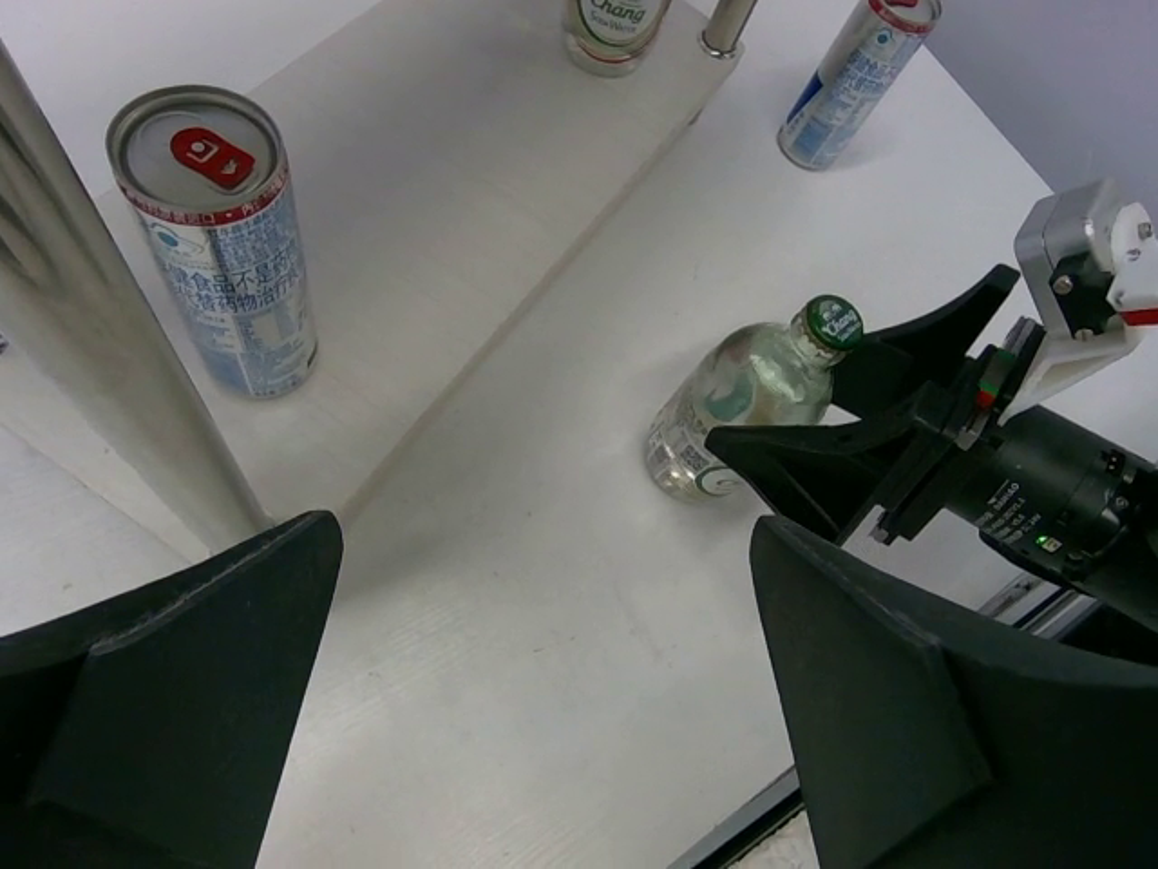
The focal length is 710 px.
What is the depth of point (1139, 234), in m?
0.221
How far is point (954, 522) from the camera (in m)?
0.471
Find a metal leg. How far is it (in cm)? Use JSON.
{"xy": [75, 308], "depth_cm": 11.7}
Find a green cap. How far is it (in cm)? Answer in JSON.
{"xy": [835, 321], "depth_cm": 29.1}
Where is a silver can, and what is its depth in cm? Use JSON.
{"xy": [194, 152], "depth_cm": 21.4}
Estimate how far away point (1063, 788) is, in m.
0.057
